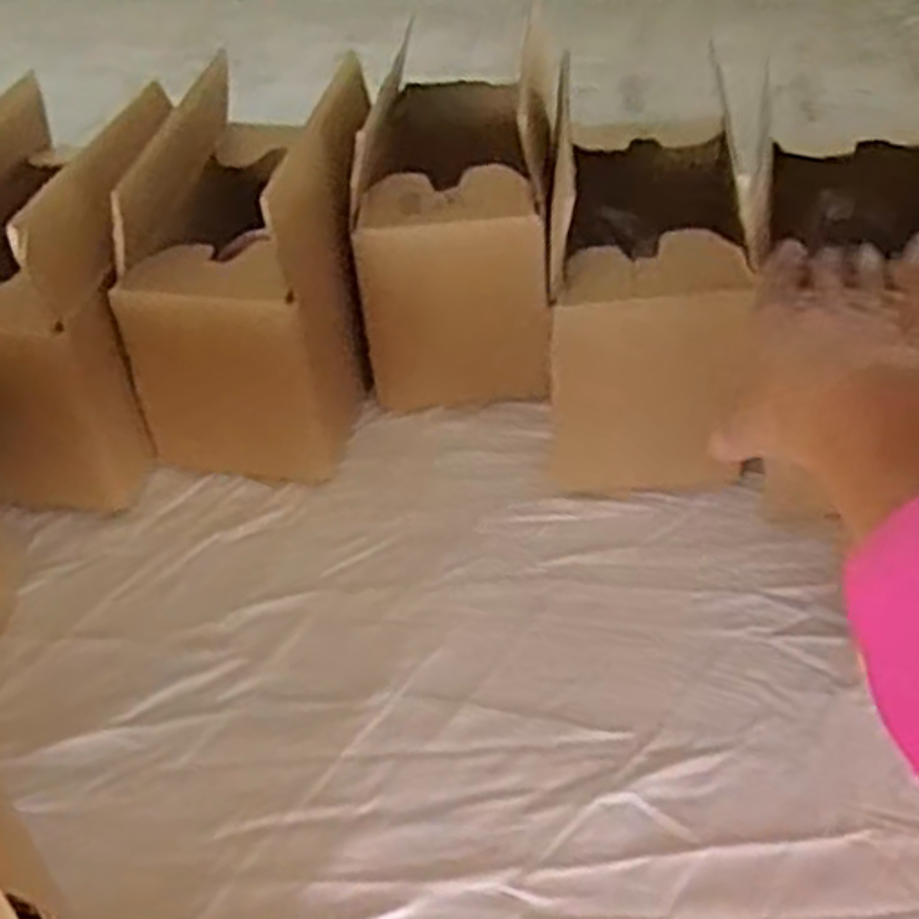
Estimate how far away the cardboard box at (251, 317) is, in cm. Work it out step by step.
Opposite edges: (223, 52), (215, 473)
Real size ~ 22.4 cm
Size in the image = sqrt((223 - 215)**2 + (473 - 52)**2) = 421 px
Focal length ~ 1110 px
Distance = focal length * real size / size in the image = 1110 * 22.4 / 421 = 59.1 cm
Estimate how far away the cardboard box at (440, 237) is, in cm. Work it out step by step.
Opposite edges: (409, 24), (409, 411)
Real size ~ 21.6 cm
Size in the image = 411 - 24 = 387 px
Distance = focal length * real size / size in the image = 1110 * 21.6 / 387 = 62.0 cm
